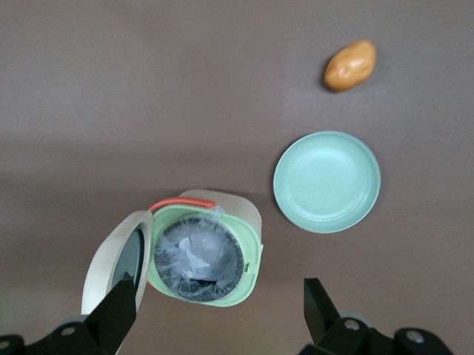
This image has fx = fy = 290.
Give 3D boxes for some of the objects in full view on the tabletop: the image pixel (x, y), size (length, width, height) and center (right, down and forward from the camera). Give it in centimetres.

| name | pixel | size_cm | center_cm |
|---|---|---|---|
| brown potato | [353, 64] | [9.3, 6.4, 5.1] | [19.7, -19.3, 49.9] |
| turquoise plate | [328, 181] | [19.6, 19.5, 2.0] | [17.3, 1.1, 55.8] |

